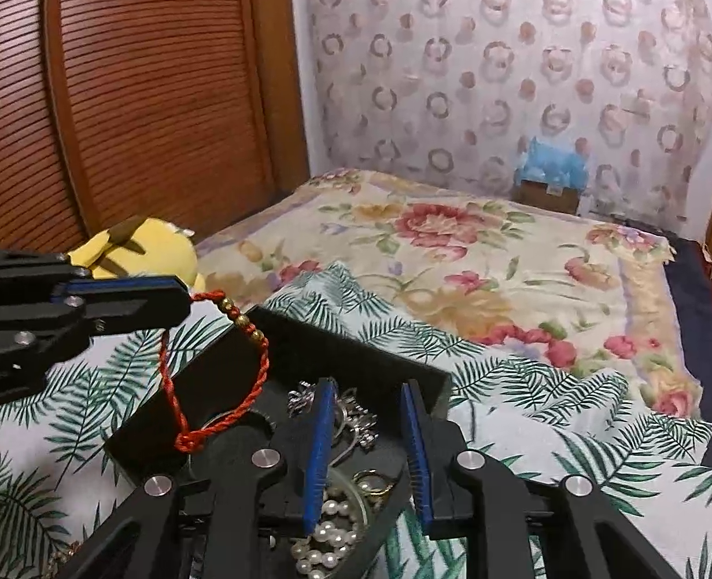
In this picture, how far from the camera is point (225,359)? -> 200 millimeters
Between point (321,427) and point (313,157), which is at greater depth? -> Point (313,157)
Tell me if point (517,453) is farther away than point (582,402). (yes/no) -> No
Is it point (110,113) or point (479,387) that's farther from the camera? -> Point (110,113)
